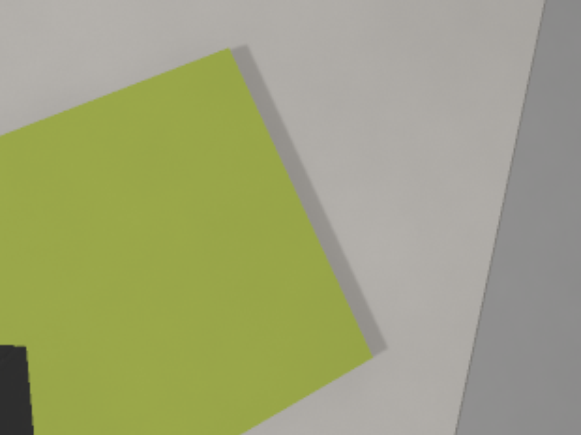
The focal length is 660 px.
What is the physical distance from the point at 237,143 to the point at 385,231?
0.186ft

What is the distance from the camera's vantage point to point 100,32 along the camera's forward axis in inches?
7.77

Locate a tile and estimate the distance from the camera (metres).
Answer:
(128, 282), 0.192 metres

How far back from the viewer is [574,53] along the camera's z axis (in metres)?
1.084

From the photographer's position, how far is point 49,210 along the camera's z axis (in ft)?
0.617

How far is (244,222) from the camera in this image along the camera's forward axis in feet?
0.663

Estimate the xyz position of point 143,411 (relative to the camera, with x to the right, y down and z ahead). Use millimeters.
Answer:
(-42, 55, 191)

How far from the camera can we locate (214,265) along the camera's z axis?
7.83 inches

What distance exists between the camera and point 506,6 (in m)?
0.234

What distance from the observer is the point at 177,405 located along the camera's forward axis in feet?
0.636

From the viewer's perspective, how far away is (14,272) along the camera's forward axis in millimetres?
185

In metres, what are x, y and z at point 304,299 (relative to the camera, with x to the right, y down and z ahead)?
(0.004, 0.025, 0.205)
